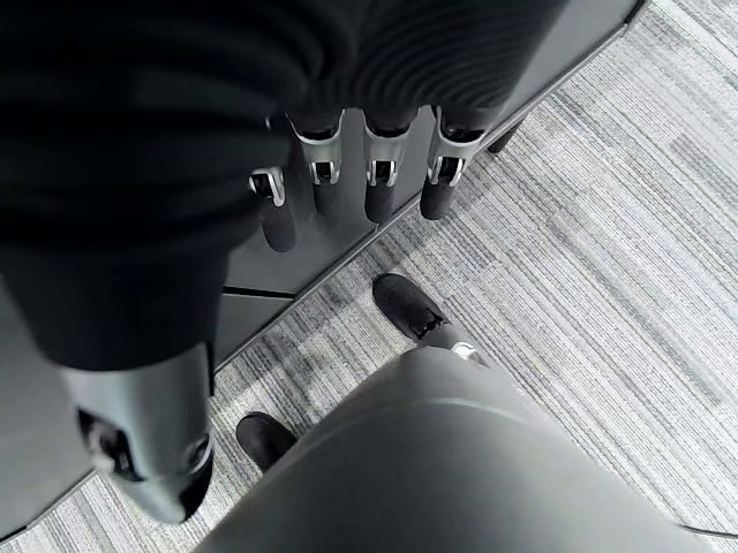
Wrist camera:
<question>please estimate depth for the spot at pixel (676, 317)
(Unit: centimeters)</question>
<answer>52.1</answer>
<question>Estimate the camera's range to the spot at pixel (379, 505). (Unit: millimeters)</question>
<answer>102</answer>
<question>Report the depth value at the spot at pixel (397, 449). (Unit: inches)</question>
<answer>4.8</answer>
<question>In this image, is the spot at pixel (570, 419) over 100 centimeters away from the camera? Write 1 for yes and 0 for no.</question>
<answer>0</answer>
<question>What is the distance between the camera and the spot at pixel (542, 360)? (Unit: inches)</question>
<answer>21.2</answer>
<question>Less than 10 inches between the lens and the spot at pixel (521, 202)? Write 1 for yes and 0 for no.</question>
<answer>0</answer>
